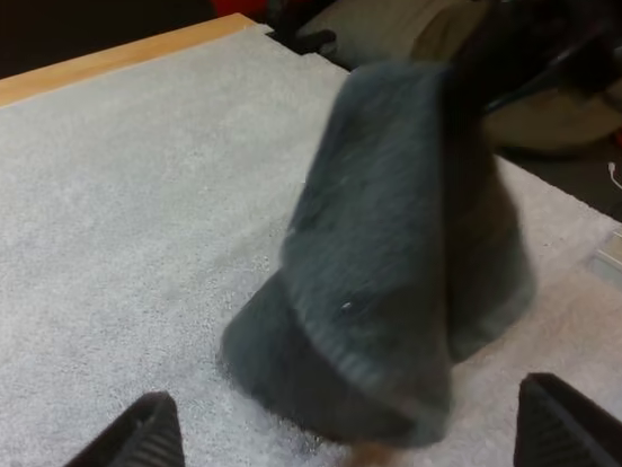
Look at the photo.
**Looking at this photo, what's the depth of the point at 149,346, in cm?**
Relative to the camera, the point at 149,346 sits at a depth of 44.8 centimetres.

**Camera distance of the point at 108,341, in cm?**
Measured from the camera, the point at 108,341 is 44.7 centimetres away.

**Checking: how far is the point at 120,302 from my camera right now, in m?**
The point at 120,302 has a depth from the camera of 0.473 metres.

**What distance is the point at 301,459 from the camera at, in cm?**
The estimated depth of the point at 301,459 from the camera is 40.3 centimetres.

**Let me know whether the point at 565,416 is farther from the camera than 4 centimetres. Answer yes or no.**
Yes

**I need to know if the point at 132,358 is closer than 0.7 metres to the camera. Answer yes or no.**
Yes

